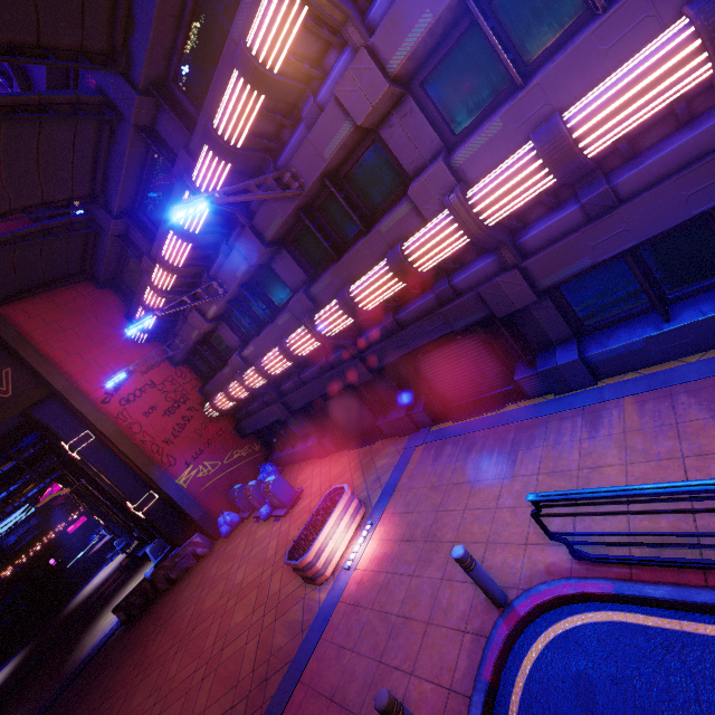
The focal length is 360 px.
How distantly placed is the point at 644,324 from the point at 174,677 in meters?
13.6

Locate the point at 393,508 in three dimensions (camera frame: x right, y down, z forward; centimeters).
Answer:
(88, 367, 867)

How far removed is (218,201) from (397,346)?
17.6 ft

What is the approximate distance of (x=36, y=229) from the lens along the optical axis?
11.8m

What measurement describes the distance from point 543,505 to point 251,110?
8788 mm

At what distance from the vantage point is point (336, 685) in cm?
584

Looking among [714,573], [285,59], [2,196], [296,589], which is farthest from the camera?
[2,196]

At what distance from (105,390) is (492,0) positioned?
674 inches

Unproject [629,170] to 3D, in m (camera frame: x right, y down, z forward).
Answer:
(4.29, -2.95, 5.63)

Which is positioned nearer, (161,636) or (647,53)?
(647,53)

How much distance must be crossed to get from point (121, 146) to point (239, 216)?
4.34m

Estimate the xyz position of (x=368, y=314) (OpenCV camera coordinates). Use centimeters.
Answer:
(27, -108, 899)

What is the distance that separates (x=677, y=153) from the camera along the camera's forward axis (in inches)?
207

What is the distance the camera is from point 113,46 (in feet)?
27.5

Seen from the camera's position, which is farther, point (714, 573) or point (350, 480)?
point (350, 480)

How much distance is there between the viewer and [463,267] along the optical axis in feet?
26.1

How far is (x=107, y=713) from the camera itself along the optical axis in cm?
998

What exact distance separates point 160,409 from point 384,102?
14.9 metres

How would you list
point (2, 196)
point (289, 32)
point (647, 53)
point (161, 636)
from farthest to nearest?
point (161, 636) → point (2, 196) → point (289, 32) → point (647, 53)

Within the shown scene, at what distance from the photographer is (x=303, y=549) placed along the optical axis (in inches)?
333

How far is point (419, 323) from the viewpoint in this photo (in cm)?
881

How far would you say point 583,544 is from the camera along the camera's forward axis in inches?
184

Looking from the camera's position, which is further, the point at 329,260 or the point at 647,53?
the point at 329,260
